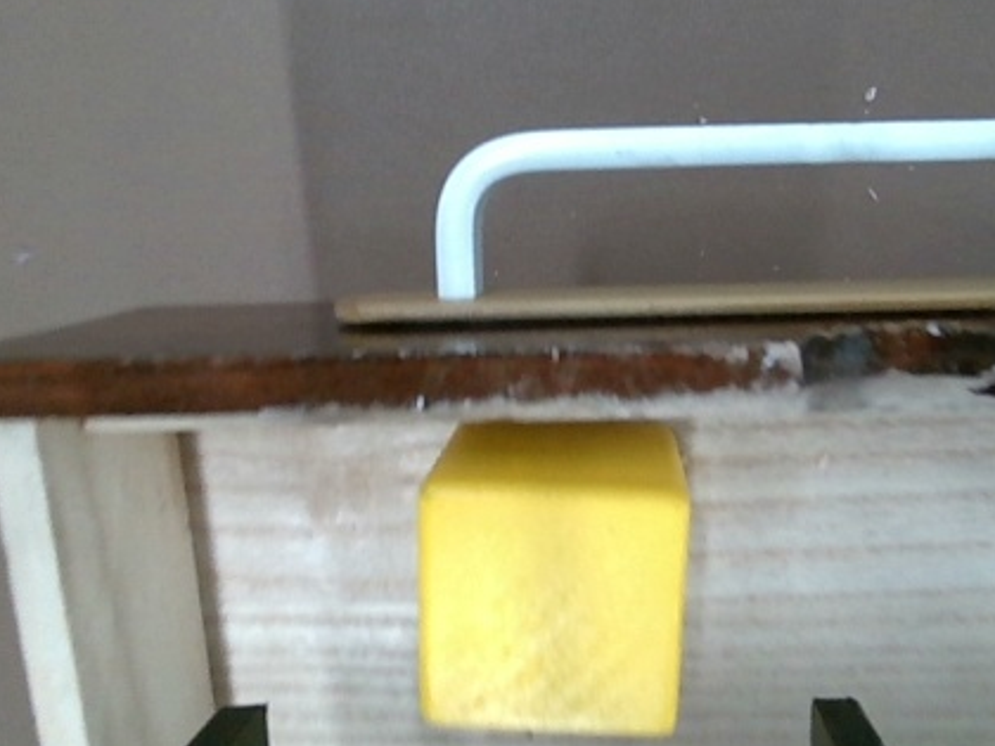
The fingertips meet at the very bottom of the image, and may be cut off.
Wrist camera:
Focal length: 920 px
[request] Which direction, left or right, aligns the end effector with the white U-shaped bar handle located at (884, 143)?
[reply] Right.
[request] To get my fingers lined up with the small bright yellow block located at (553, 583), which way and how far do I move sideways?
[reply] Right by 0.2 centimetres.
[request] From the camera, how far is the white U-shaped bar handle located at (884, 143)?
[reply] About 16.2 centimetres.
